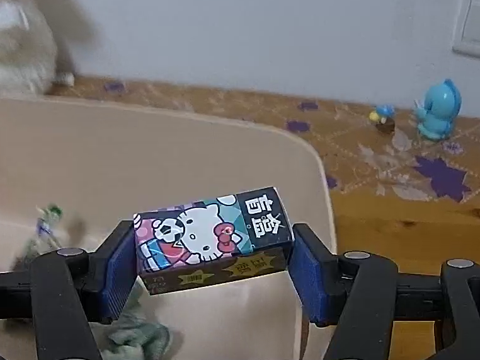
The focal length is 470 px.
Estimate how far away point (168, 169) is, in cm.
31.8
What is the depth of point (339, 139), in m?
0.515
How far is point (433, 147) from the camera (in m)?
0.505
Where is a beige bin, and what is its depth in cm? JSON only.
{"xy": [104, 162], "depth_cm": 32.6}
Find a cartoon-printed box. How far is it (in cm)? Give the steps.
Location: (237, 236)
Opposite edges: (205, 200), (220, 282)
Size in pixels = √((220 − 205)² + (282 − 200)²) = 83 px
Actual size ≈ 2.5 cm
Depth = focal length × actual size / size in pixels = 470 × 2.5 / 83 = 14.2 cm
